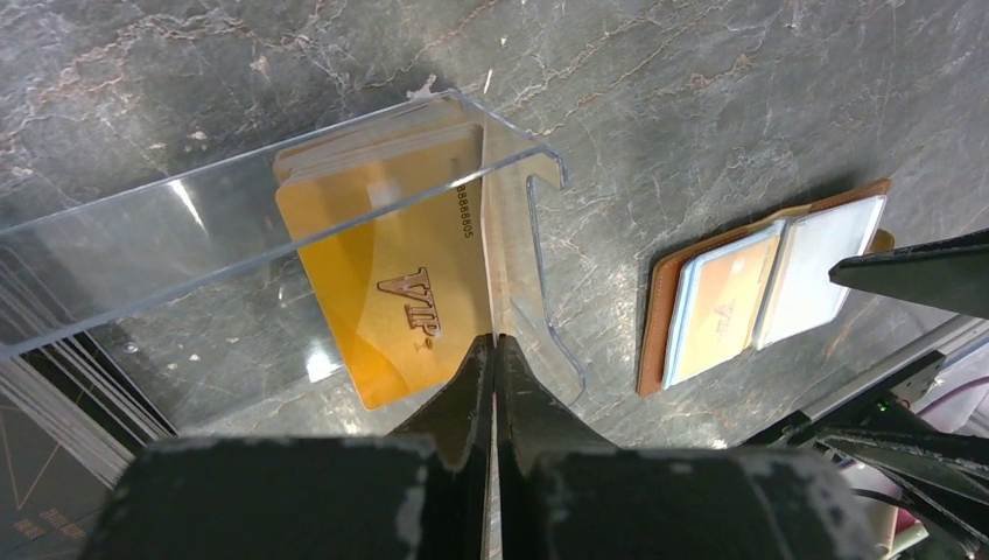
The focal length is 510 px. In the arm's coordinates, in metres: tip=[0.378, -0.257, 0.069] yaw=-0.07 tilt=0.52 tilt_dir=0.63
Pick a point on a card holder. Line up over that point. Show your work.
Card holder: pixel (664, 288)
Going straight down, the gripper lands at: (470, 307)
Error right in the picture ~ 0.115 m
Error up in the picture ~ -0.041 m (as if seen from straight overhead; perspective puts the point's pixel above the landing spot)
Picture right, in the arm's axes = (cos(yaw), sin(yaw)) = (cos(-0.07), sin(-0.07)) = (0.998, -0.070)
Picture up, in the arm's axes = (-sin(yaw), cos(yaw)) = (0.070, 0.998)
Move = error right * picture right + error up * picture up = 0.115 * (0.998, -0.070) + (-0.041) * (0.070, 0.998) = (0.112, -0.049) m
Target = tip + move = (0.378, -0.257) + (0.112, -0.049) = (0.490, -0.306) m
Length of the move = sqrt(0.112**2 + (-0.049)**2) = 0.122 m
Lined up before the move (within 0.02 m)? 0.122 >= 0.02, so no
